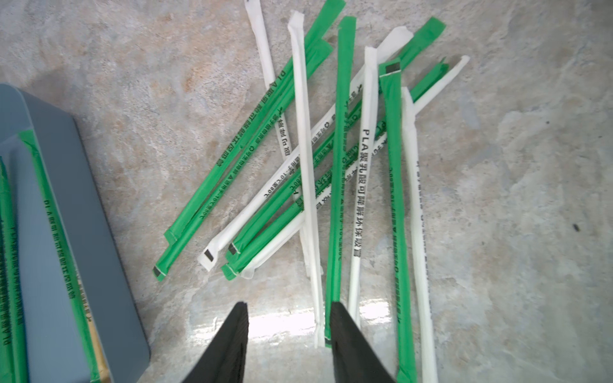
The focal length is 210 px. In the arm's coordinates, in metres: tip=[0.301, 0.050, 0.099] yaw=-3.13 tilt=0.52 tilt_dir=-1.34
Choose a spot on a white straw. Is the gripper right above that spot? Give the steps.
White straw: pixel (314, 251)
Where the gripper would land: (307, 263)
Gap right in the image: about 0.005 m
Gap up in the image: about 0.009 m
Image right, in the arm's axes = (cos(yaw), sin(yaw)) = (cos(-3.13), sin(-3.13)) = (-1.000, -0.012)
Image up, in the arm's axes = (-sin(yaw), cos(yaw)) = (0.012, -1.000)
Move = gap right * image right + gap up * image up = 0.005 * (-1.000, -0.012) + 0.009 * (0.012, -1.000) = (-0.005, -0.009) m
Target = tip + move = (0.301, 0.050) + (-0.005, -0.009) = (0.296, 0.041) m
Distance to move = sqrt((-0.005)^2 + (-0.009)^2) = 0.010 m
Lined up (within 0.02 m)? 0.010 < 0.02, so yes
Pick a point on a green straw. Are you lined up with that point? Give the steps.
Green straw: pixel (79, 311)
Where the gripper would land: (307, 263)
Gap right in the image: about -0.212 m
Gap up in the image: about -0.051 m
Image right, in the arm's axes = (cos(yaw), sin(yaw)) = (cos(-3.13), sin(-3.13)) = (-1.000, -0.012)
Image up, in the arm's axes = (-sin(yaw), cos(yaw)) = (0.012, -1.000)
Move = gap right * image right + gap up * image up = -0.212 * (-1.000, -0.012) + (-0.051) * (0.012, -1.000) = (0.211, 0.054) m
Target = tip + move = (0.301, 0.050) + (0.211, 0.054) = (0.512, 0.104) m
Distance to move = sqrt(0.211^2 + 0.054^2) = 0.218 m
Lined up (within 0.02 m)? 0.218 >= 0.02, so no
